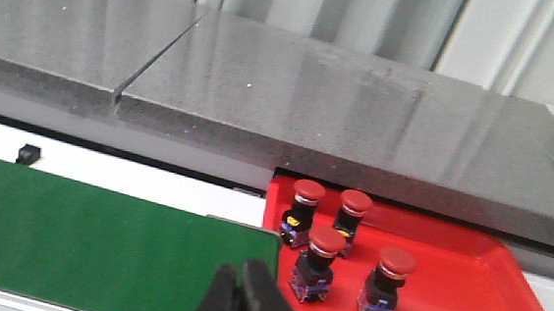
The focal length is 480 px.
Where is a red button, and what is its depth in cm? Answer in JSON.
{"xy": [325, 237], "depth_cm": 47.5}
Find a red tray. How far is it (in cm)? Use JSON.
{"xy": [468, 297], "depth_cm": 57.4}
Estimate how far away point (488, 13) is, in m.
1.095
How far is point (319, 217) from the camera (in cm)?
64.8
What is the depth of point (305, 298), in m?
0.496
